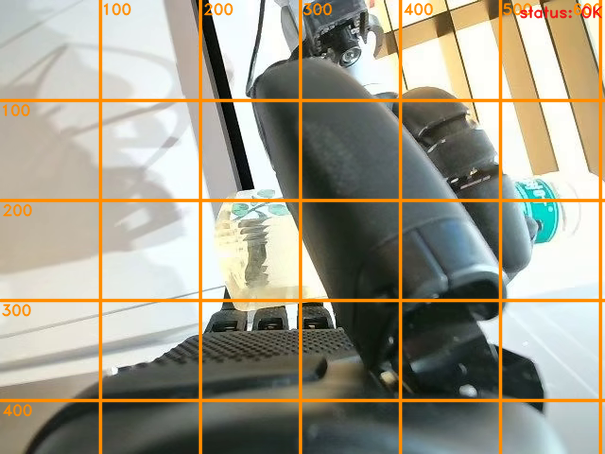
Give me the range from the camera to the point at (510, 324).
30.4 cm
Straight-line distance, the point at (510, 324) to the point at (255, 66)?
39.8 cm
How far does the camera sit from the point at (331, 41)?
17.4 cm
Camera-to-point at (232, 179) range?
36.9 cm
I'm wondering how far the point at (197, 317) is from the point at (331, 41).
37.3 cm
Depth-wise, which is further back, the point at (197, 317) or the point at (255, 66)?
The point at (197, 317)
